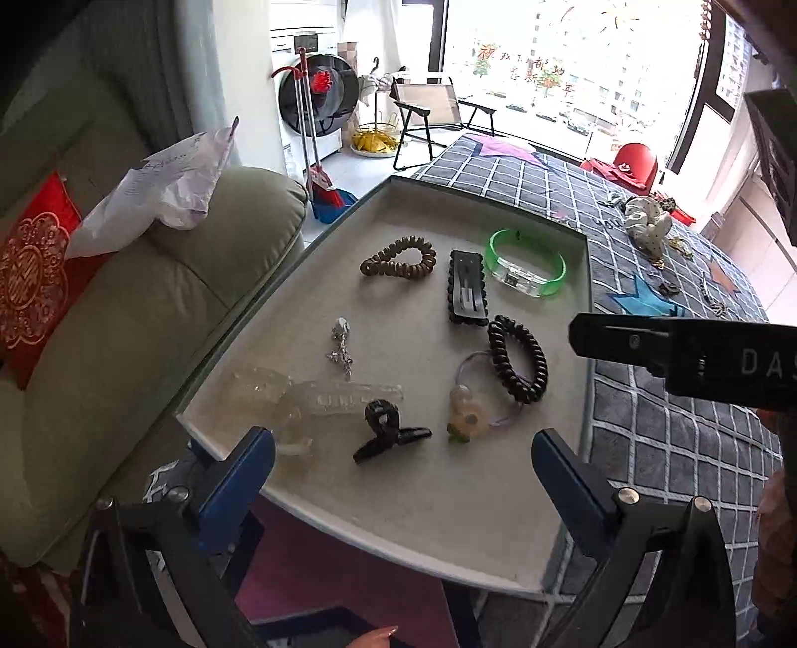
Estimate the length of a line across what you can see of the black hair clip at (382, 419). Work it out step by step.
Actual size ≈ 2.6 cm
Endpoints: (375, 400), (393, 446)
Size in pixels = √((393 - 375)² + (446 - 400)²) = 49 px
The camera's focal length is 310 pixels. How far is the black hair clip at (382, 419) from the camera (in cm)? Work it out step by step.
Distance from the camera = focal length · actual size / size in pixels = 310 · 2.6 / 49 = 16.4 cm
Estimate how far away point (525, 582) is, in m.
0.119
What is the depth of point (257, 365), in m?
0.182
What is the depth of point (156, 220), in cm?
41.1
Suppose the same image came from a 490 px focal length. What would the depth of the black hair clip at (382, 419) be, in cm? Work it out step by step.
Distance from the camera = focal length · actual size / size in pixels = 490 · 2.6 / 49 = 26.0 cm
